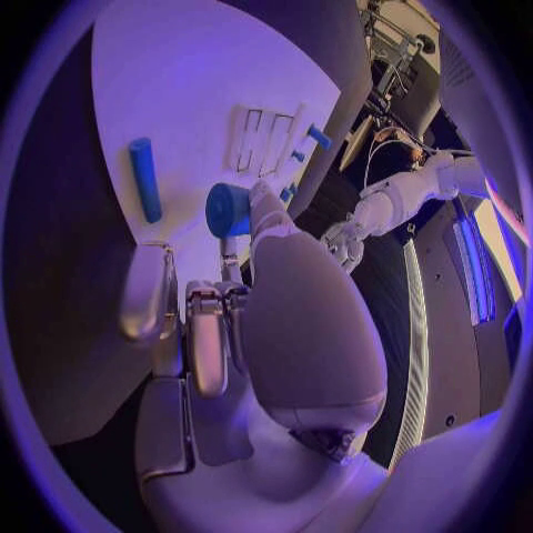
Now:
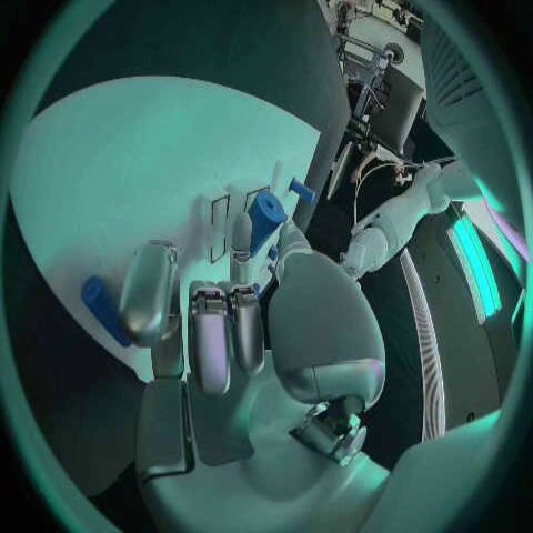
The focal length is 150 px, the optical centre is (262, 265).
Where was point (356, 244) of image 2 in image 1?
[364, 206]
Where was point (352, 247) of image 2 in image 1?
[359, 207]
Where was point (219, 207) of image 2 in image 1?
[252, 117]
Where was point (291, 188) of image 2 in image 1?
[310, 133]
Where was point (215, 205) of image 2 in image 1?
[250, 114]
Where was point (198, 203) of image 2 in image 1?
[234, 111]
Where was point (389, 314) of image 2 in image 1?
[385, 297]
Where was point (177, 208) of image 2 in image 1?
[219, 108]
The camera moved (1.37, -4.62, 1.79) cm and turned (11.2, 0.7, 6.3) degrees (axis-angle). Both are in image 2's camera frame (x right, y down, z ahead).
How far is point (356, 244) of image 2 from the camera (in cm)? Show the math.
Match in image 1: (364, 206)
Lens distortion: too large to triangulate
Estimated depth ≈ 31.6 cm
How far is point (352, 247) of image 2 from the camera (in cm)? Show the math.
Match in image 1: (359, 207)
Lens distortion: too large to triangulate
Estimated depth ≈ 32.5 cm
